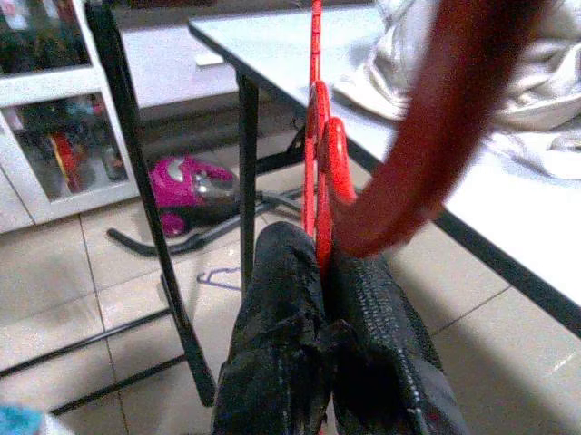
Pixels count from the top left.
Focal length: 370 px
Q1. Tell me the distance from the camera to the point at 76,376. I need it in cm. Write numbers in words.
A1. eighty-two centimetres

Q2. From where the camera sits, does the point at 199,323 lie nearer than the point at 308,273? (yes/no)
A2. no

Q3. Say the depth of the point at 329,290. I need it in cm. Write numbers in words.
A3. seven centimetres

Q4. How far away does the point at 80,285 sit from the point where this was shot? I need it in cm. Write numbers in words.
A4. ninety-eight centimetres

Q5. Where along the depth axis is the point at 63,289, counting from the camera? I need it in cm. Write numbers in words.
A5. ninety-six centimetres

